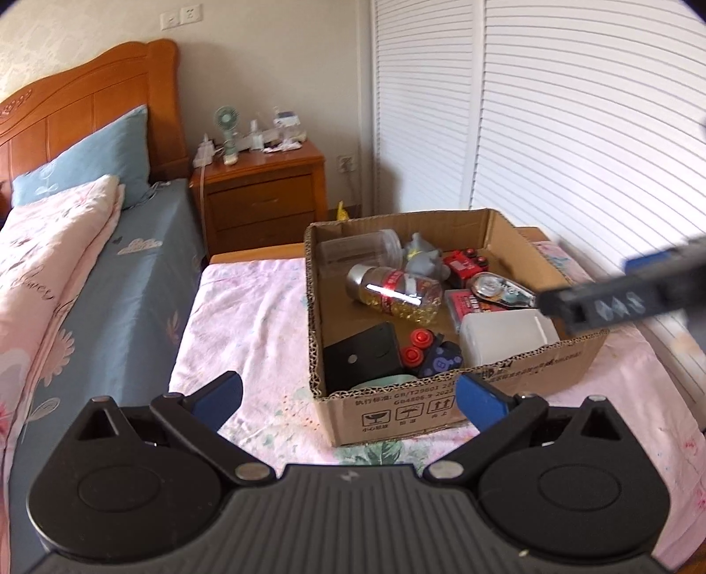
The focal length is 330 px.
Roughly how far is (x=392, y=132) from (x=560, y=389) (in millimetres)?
1256

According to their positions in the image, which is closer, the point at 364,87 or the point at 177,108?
the point at 177,108

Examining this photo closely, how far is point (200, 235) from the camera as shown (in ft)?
3.60

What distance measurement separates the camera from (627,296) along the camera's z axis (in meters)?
0.10

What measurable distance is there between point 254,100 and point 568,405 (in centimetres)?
145.4

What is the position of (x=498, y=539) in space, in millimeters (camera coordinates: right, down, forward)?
(25, 40, 38)

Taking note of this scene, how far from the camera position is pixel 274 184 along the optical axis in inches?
42.50

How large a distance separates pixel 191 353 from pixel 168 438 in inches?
10.91

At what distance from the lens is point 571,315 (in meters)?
0.12

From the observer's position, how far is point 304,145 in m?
1.18

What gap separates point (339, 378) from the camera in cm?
26.8

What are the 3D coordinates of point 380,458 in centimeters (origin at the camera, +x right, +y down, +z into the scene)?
(2.5, 12.8, 23.6)

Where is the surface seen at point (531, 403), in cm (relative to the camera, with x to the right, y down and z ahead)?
(5.6, 3.2, 8.5)

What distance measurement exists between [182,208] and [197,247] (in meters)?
0.15

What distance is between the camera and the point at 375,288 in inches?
12.58

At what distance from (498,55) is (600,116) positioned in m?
0.30

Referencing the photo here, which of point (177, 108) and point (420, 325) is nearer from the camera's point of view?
point (420, 325)

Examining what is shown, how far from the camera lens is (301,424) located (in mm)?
263

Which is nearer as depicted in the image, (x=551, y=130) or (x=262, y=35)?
(x=551, y=130)

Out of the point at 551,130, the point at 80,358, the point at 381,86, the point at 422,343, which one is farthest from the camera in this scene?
the point at 381,86

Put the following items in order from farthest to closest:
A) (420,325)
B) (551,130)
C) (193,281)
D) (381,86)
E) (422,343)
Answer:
(381,86) > (193,281) > (551,130) > (420,325) > (422,343)

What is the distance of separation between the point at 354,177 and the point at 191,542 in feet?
5.41

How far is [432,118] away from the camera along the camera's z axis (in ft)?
3.02
